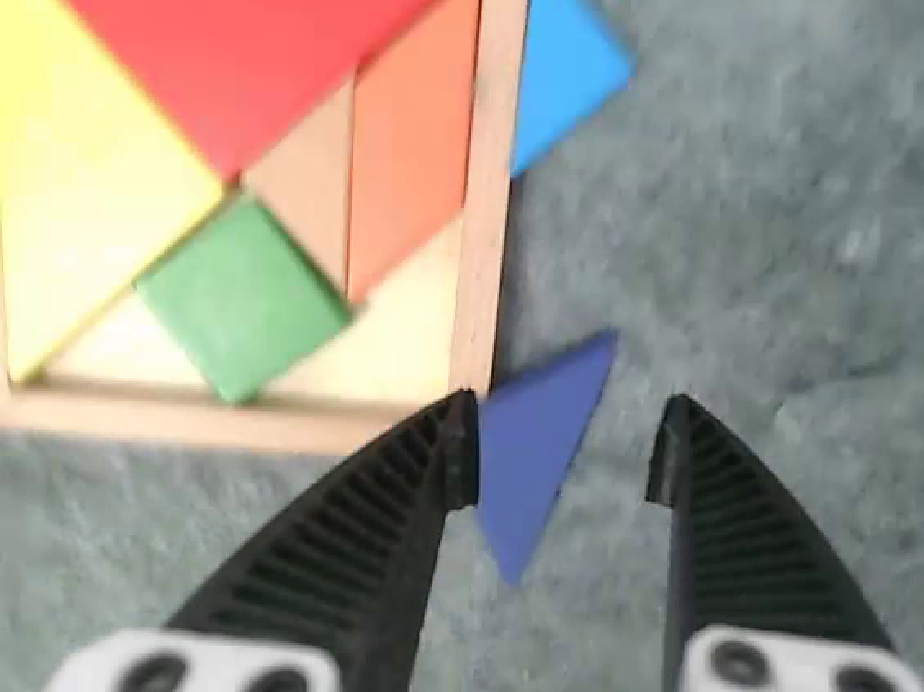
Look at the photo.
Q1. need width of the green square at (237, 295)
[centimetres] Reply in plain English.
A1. For the green square at (237, 295), the width is 3.6 cm.

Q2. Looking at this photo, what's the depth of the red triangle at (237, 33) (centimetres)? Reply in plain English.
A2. Looking through the camera, the red triangle at (237, 33) is about 16.0 cm away.

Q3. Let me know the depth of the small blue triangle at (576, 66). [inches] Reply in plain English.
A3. The depth of the small blue triangle at (576, 66) is 6.4 in.

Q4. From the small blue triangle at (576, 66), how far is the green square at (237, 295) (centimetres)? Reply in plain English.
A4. The small blue triangle at (576, 66) and the green square at (237, 295) sit about 9.3 cm from each other.

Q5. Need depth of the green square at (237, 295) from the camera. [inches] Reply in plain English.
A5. The camera is separated from the green square at (237, 295) by 6.8 in.

